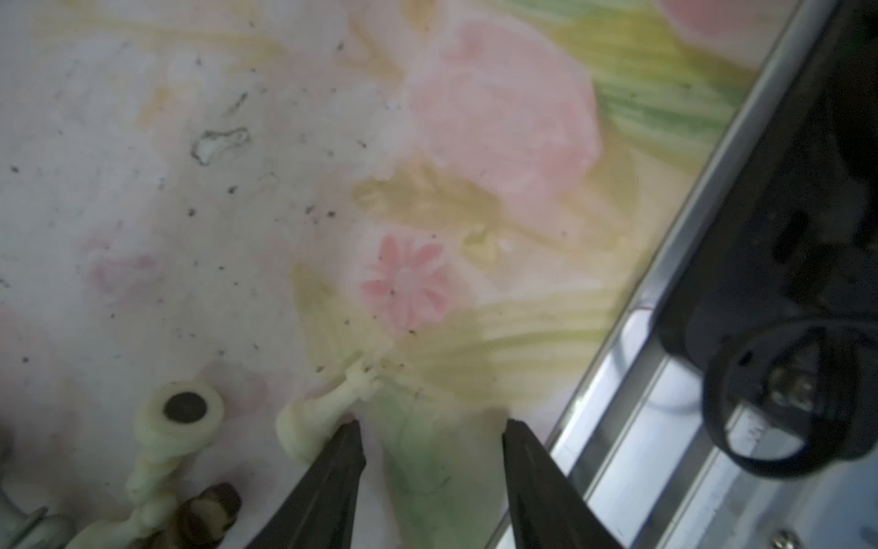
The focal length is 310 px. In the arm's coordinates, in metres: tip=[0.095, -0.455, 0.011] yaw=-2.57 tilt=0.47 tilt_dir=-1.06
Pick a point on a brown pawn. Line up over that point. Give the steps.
Brown pawn: pixel (206, 515)
Spot straight below the gripper: (433, 436)
Offset right in the picture ≈ -0.064 m
Offset up in the picture ≈ -0.015 m
Picture right, in the arm's axes = (cos(yaw), sin(yaw)) = (cos(-2.57), sin(-2.57)) = (-0.841, -0.541)
Picture up, in the arm's axes = (-sin(yaw), cos(yaw)) = (0.541, -0.841)
Move = offset right × picture right + offset up × picture up = -0.064 × (-0.841, -0.541) + (-0.015) × (0.541, -0.841) = (0.046, 0.047) m
New position = tip + move = (0.095, -0.455) + (0.046, 0.047) = (0.141, -0.408) m
Distance to move = √(0.046² + 0.047²) = 0.066 m
Lined up before moving (within 0.02 m)? 0.066 ≥ 0.02, so no
